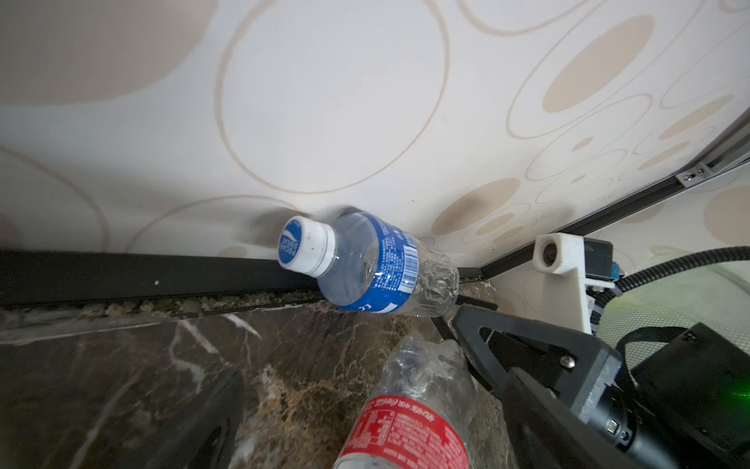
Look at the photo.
Question: To get the blue-labelled bottle seen at (373,264) to the red-labelled bottle seen at (409,430), which way does it have to go in the frame: down or up?
a) down b) up
Answer: a)

Question: is the blue-labelled bottle seen at (373,264) narrow enough for a gripper opening of 3 inches?
a) Yes b) No
Answer: a)

